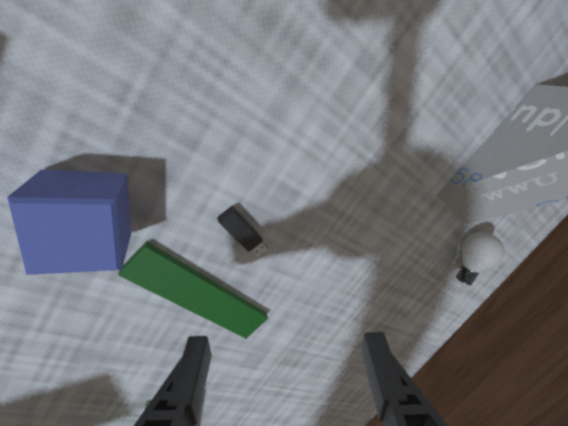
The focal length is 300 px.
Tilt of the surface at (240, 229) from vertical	90°
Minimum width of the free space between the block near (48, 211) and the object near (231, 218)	3.9 centimetres
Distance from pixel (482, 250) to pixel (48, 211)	23.3 centimetres
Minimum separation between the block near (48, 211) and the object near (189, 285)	0.7 centimetres
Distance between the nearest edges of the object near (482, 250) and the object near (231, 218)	14.3 centimetres
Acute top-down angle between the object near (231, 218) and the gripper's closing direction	57°
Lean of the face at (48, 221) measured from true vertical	90°
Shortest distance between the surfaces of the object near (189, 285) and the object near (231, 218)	2.7 centimetres
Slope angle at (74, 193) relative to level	90°
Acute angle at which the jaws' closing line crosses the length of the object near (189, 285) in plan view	49°
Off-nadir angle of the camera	32°
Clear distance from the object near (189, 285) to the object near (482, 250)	14.1 centimetres
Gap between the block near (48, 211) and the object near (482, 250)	20.9 centimetres
